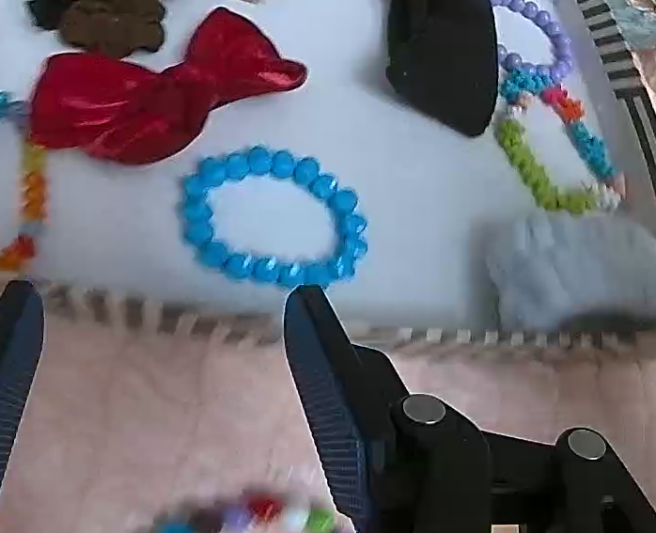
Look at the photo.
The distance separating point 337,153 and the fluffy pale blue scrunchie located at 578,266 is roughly 104 millimetres.
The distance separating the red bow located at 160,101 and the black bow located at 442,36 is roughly 126 millimetres.
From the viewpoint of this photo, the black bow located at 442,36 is 235 millimetres away.
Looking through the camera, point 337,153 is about 228 millimetres away.
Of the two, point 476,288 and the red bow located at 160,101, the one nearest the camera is the red bow located at 160,101.
